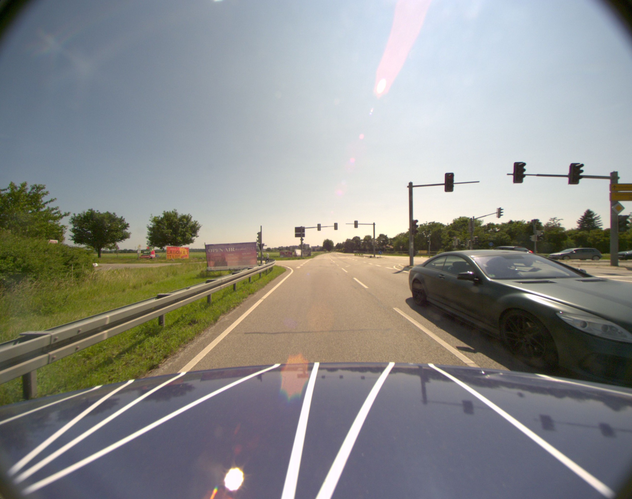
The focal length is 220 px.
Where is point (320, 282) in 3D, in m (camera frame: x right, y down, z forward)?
(0.17, 1.49, 10.91)

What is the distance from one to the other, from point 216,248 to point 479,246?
290 feet

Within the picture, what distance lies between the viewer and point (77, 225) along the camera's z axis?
2097 inches

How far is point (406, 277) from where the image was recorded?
6.45 m

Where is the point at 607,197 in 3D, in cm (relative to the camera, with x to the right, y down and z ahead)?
(1927, -360, 1472)

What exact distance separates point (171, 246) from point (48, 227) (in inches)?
1218

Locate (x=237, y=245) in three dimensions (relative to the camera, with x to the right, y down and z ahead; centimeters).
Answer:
(-526, -42, 1464)

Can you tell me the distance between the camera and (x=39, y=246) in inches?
415

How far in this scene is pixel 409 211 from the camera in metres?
16.8

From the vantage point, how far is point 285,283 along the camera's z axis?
10945 mm

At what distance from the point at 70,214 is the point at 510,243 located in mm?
95929

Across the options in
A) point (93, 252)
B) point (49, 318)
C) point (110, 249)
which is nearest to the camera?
point (49, 318)

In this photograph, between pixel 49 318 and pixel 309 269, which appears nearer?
pixel 49 318

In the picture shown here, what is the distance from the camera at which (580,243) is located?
2626 inches

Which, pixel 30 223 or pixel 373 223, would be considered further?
pixel 373 223

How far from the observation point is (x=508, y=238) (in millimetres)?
71692

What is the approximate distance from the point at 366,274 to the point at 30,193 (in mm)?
21334

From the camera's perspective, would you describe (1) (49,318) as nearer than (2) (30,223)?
Yes

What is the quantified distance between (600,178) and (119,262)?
5627 cm

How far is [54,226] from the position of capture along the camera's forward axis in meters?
13.8

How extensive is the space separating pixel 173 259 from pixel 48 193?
2778 centimetres

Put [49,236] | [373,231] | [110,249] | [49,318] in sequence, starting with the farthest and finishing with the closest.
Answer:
[110,249], [373,231], [49,236], [49,318]

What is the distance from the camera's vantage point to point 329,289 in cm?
886
